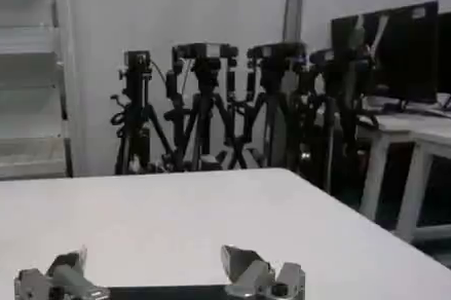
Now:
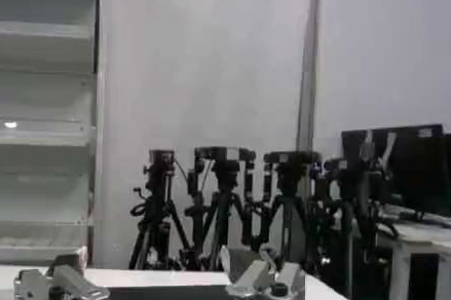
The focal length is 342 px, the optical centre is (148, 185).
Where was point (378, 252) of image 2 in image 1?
[358, 144]
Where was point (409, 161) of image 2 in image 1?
[399, 47]
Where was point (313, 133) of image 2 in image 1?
[301, 19]
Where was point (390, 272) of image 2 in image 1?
[368, 163]
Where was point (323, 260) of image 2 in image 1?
[303, 155]
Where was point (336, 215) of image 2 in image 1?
[319, 111]
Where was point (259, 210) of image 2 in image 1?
[242, 109]
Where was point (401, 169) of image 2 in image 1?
[389, 56]
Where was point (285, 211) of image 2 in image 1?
[268, 109]
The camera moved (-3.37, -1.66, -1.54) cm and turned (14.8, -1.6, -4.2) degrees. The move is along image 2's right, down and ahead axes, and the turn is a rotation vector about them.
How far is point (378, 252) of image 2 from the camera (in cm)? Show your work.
Match in image 1: (358, 144)
Lens distortion: small
With the camera's turn undone = (358, 144) rotated by (-14.8, 1.6, 4.2) degrees = (372, 249)
Shift in x = 372 - 378 = -6 px, too small to triangulate
Depth ≈ 126.4 cm
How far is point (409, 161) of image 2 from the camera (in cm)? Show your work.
Match in image 1: (399, 47)
Lens distortion: small
With the camera's turn undone = (399, 47) rotated by (-14.8, 1.6, 4.2) degrees = (404, 158)
Shift in x = 404 - 409 = -5 px, too small to triangulate
Depth ≈ 142.9 cm
